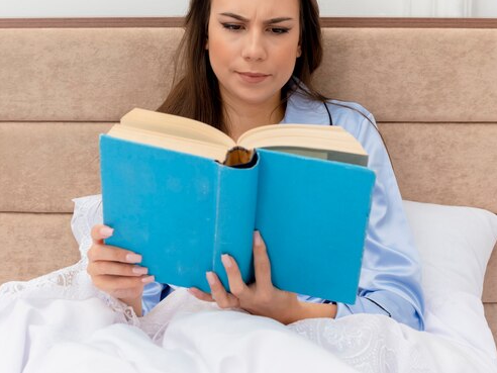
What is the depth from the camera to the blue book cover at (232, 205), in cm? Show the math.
Edge pixels: (103, 208), (366, 232)
Physical span parallel to the image plane ≈ 36.3 cm
Apparent span = sqrt((366 - 103)^2 + (232 - 208)^2) = 264 px
Focal length ≈ 670 px
Distance = focal length * physical span / apparent span = 670 * 36.3 / 264 = 92.1 cm
